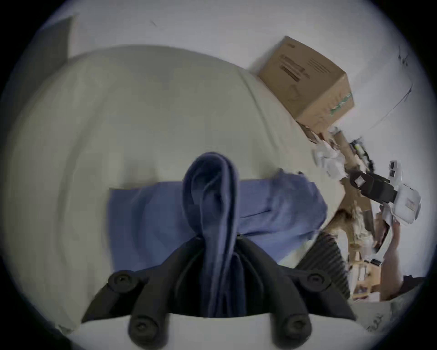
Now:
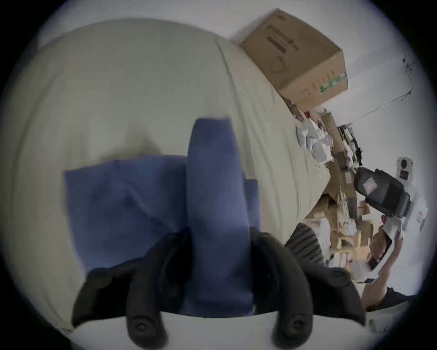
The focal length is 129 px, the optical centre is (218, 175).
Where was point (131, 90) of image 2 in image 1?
[201, 125]
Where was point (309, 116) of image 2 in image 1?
[322, 138]
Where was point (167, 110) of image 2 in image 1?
[230, 144]
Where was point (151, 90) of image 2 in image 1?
[215, 128]
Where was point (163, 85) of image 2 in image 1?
[222, 124]
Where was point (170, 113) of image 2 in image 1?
[233, 147]
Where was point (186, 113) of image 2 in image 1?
[242, 147]
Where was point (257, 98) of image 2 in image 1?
[281, 130]
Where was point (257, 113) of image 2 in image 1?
[283, 143]
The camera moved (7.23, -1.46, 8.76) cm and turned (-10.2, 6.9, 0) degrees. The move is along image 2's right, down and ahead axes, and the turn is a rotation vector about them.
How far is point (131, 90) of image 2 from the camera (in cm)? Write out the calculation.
Same point in image 1: (201, 125)
Lens distortion: too large to triangulate
Depth by eye ≈ 14.5 cm
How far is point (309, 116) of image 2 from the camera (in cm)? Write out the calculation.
Same point in image 1: (322, 138)
Lens distortion: too large to triangulate
Depth by eye ≈ 83.6 cm
